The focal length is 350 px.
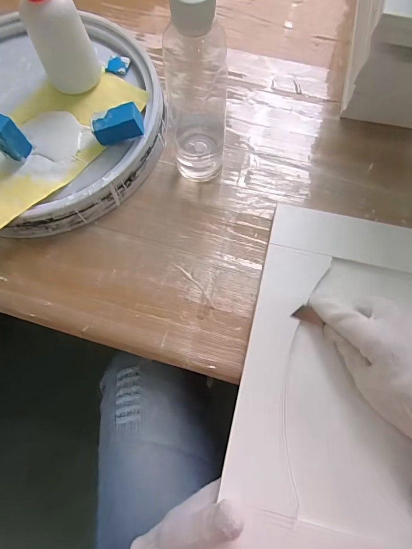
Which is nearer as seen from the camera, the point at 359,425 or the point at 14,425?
the point at 359,425

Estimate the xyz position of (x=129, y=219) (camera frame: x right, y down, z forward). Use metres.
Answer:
(-0.085, -0.061, 0.387)

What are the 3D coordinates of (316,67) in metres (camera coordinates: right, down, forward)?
(0.145, -0.271, 0.454)

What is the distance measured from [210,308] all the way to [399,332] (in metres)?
0.171

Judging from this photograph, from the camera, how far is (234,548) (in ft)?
0.929

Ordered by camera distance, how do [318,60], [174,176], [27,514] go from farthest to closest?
1. [27,514]
2. [318,60]
3. [174,176]

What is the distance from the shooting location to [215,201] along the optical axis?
39.4cm

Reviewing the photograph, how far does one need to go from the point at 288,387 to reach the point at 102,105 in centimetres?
37.2

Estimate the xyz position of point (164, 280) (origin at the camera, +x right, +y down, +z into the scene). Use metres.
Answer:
(-0.043, 0.006, 0.364)

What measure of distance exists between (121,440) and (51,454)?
0.997m

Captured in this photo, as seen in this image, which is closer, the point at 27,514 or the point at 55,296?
the point at 55,296

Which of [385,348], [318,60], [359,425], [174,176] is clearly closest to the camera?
[385,348]

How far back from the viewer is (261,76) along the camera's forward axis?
448 millimetres

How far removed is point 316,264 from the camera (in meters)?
0.357

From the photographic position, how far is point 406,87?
0.379 metres

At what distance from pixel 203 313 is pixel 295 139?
0.239 meters

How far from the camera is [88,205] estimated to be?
1.198 ft

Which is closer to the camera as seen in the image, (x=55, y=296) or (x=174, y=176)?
(x=55, y=296)

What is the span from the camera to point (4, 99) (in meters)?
0.424

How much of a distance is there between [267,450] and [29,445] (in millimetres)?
1110

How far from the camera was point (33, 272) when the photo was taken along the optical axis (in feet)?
1.223

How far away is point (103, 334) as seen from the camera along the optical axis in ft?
1.142

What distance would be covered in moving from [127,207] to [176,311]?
13.2 centimetres
